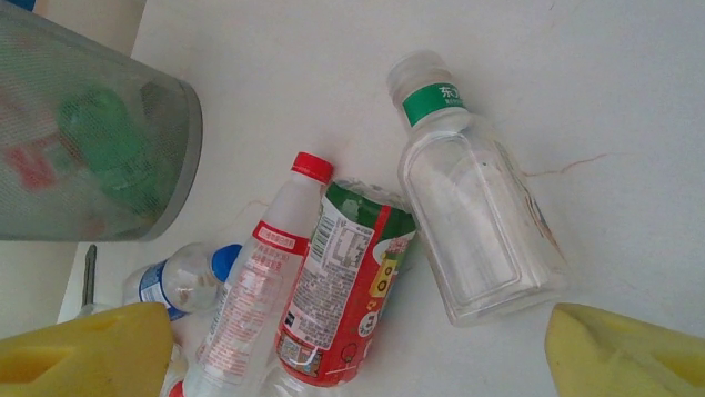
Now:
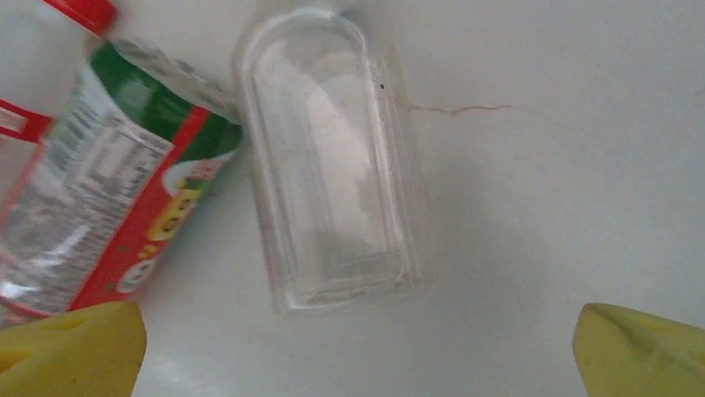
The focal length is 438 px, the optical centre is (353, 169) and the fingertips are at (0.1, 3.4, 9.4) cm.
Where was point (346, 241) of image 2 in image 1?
[488, 271]
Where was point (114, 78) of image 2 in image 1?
[338, 199]
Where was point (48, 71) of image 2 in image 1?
[303, 211]
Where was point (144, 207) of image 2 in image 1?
[365, 273]
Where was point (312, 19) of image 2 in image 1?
[439, 138]
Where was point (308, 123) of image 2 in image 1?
[448, 200]
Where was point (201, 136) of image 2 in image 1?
[389, 222]
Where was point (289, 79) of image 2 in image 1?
[431, 176]
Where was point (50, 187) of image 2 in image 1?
[315, 268]
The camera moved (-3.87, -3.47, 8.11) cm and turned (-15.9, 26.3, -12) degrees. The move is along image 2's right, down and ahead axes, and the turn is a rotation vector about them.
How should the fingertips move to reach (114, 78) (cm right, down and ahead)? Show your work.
Same point in image 1: (338, 199)
Lens distortion: small
Without the rotation = (338, 199) rotated by (15.9, -26.3, 12) degrees = (122, 42)
Shift in y = 42 − 78 = -36 px
Pixels from centre = 42 − 169 = -127 px
Depth = (focal length × move down − pixels from centre × move ahead) / shift = (438 × (-3.47) − (-127) × 8.11) / (-36) = (-1519.86 − (-1029.97)) / (-36) = -489.89 / (-36) = 13.6 cm
Right of the camera = (x − centre x) × depth / focal length = (114 − 353) × 13.6 / 438 = -7.4 cm
Down from the camera = (y − centre y) × depth / focal length = (78 − 169) × 13.6 / 438 = -2.8 cm
Offset = (right, down, depth) − fingertips = (-7.4, -2.8, 13.6) − (0.1, 3.4, 9.4) = (-7.5, -6.2, 4.2) cm
Is that point where the fingertips would close? no
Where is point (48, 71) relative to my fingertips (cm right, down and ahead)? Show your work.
Same point in image 1: (303, 211)
Lens distortion: small
Without the rotation = (303, 211) rotated by (15.9, -26.3, 12) degrees = (72, 45)
Shift in y = 45 − 71 = -26 px
Pixels from centre = 45 − 169 = -124 px
Depth = (focal length × move down − pixels from centre × move ahead) / shift = (438 × (-3.47) − (-124) × 8.11) / (-26) = (-1519.86 − (-1005.64)) / (-26) = -514.22 / (-26) = 19.8 cm
Right of the camera ≈ -13.9 cm
Down from the camera ≈ -4.4 cm
Offset = (right, down, depth) − fingertips = (-13.9, -4.4, 19.8) − (0.1, 3.4, 9.4) = (-14.0, -7.8, 10.4) cm
Is that point where the fingertips would close? no
